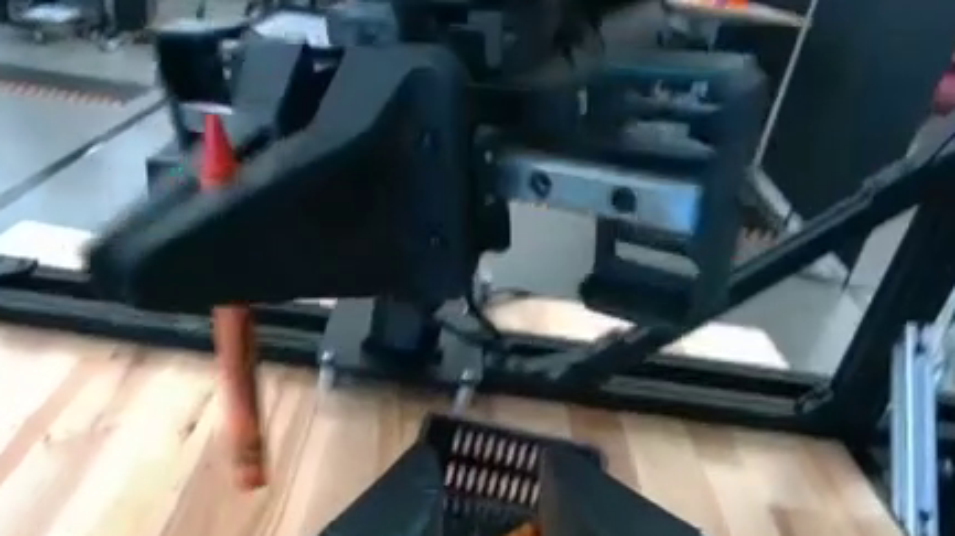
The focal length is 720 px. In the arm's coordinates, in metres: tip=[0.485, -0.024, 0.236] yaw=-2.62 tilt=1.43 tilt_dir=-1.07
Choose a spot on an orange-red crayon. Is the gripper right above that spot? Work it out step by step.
Orange-red crayon: at (237, 349)
Where the gripper would land: below the picture
Gap right in the picture ≈ -0.054 m
Gap up in the picture ≈ 0.062 m
Picture right, in the arm's axes = (cos(yaw), sin(yaw)) = (cos(-2.62), sin(-2.62)) = (-0.867, -0.498)
Picture up, in the arm's axes = (-sin(yaw), cos(yaw)) = (0.498, -0.867)
Move = gap right × picture right + gap up × picture up = -0.054 × (-0.867, -0.498) + 0.062 × (0.498, -0.867) = (0.078, -0.027) m
Goal = tip + move = (0.485, -0.024) + (0.078, -0.027) = (0.563, -0.051) m
Length of the move = √(0.078² + (-0.027)²) = 0.083 m
Lined up (within 0.02 m)? 0.083 ≥ 0.02, so no
